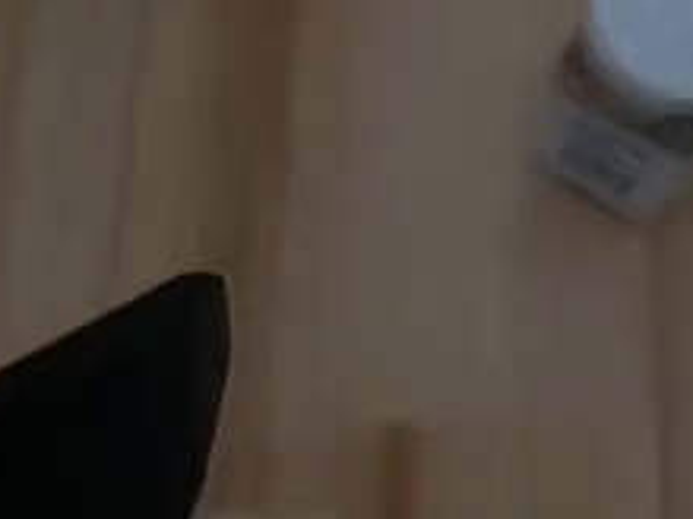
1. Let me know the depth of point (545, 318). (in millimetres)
It's about 309 millimetres away.
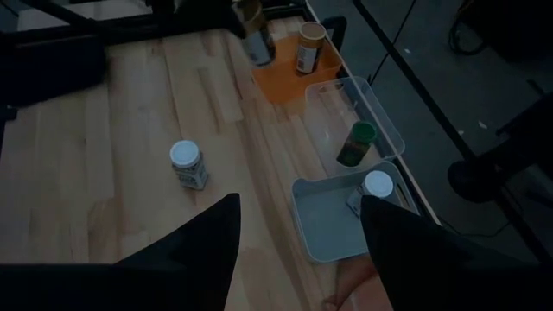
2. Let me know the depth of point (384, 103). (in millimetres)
It's about 1743 millimetres away.
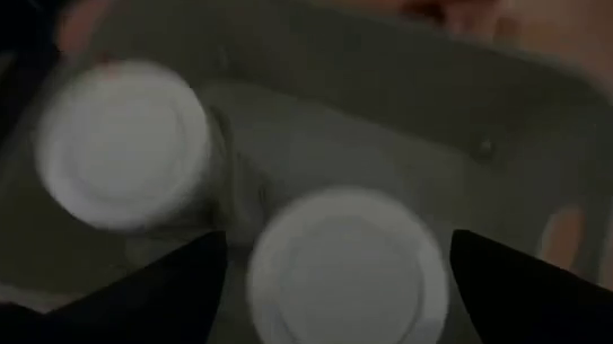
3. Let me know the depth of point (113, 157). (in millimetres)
It's about 88 millimetres away.
